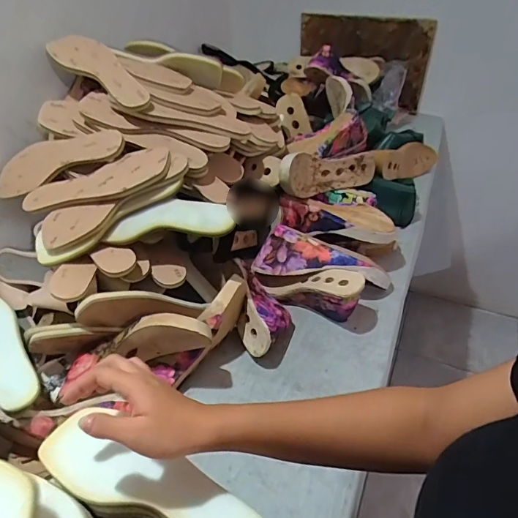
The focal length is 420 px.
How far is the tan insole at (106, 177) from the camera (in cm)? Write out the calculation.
Edges: (23, 210), (170, 157)
Actual span ~ 23.7 cm
Span in the image = sqrt((170 - 23)**2 + (210 - 157)**2) = 156 px
Distance from the camera = focal length * actual span / span in the image = 420 * 23.7 / 156 = 63.8 cm
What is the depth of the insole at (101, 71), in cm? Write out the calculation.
Edges: (51, 41), (149, 104)
Actual span ~ 19.6 cm
Span in the image = sqrt((149 - 51)**2 + (104 - 41)**2) = 117 px
Distance from the camera = focal length * actual span / span in the image = 420 * 19.6 / 117 = 70.4 cm
